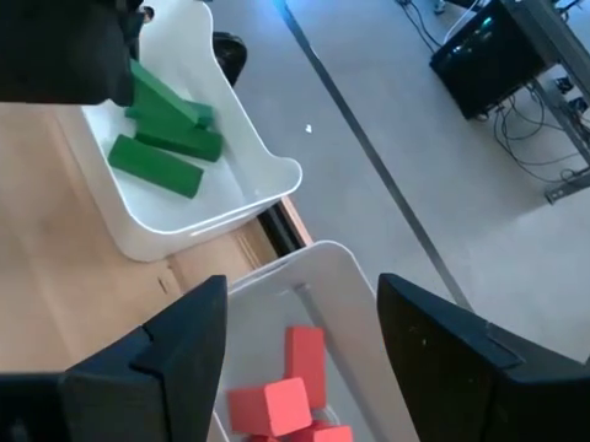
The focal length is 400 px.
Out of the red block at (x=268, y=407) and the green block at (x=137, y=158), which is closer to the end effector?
It would be the red block.
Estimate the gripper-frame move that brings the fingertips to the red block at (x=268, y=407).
Move the gripper 1.0 cm to the left, 13.5 cm down and 9.2 cm forward.
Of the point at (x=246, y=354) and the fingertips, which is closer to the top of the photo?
The fingertips are closer to the top edge than the point at (x=246, y=354).
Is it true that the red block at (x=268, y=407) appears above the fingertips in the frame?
No.
